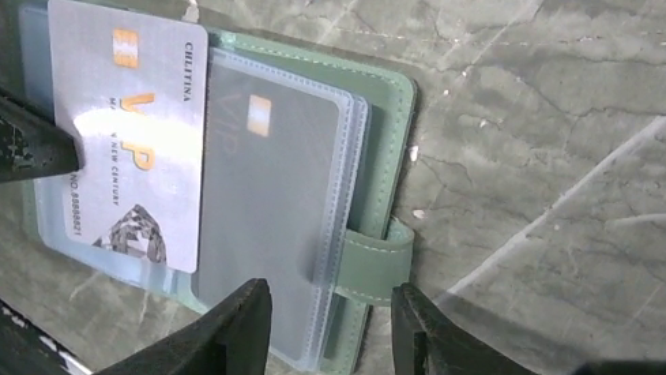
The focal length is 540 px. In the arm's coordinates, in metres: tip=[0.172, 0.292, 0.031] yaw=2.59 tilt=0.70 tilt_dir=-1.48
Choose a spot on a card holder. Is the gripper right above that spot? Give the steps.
Card holder: pixel (388, 123)
Going straight down, the gripper lands at: (356, 274)
Error right in the picture ≈ 0.007 m
Error up in the picture ≈ 0.044 m
Picture right, in the arm's axes = (cos(yaw), sin(yaw)) = (cos(2.59), sin(2.59)) = (-0.852, 0.524)
Picture up, in the arm's axes = (-sin(yaw), cos(yaw)) = (-0.524, -0.852)
Move = error right * picture right + error up * picture up = 0.007 * (-0.852, 0.524) + 0.044 * (-0.524, -0.852) = (-0.029, -0.034) m
Goal = tip + move = (0.172, 0.292) + (-0.029, -0.034) = (0.143, 0.258) m
Length of the move = sqrt((-0.029)^2 + (-0.034)^2) = 0.045 m
Lined up (within 0.02 m)? 0.045 >= 0.02, so no
